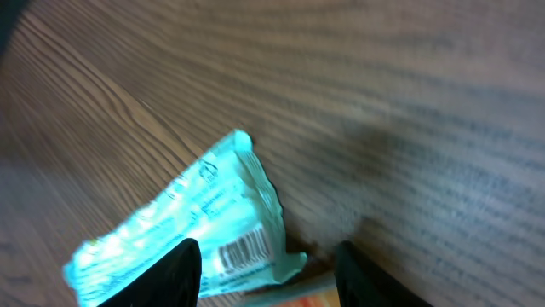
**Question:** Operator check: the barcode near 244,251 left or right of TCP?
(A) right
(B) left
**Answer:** B

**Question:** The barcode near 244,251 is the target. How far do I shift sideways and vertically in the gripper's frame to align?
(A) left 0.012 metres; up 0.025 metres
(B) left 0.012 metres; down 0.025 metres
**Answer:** B

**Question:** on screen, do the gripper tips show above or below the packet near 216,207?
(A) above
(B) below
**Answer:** B

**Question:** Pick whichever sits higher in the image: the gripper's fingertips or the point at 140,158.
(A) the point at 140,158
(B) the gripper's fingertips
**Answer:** A

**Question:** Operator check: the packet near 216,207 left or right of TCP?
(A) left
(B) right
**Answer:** A

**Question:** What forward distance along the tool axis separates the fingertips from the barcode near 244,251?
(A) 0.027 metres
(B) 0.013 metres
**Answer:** A

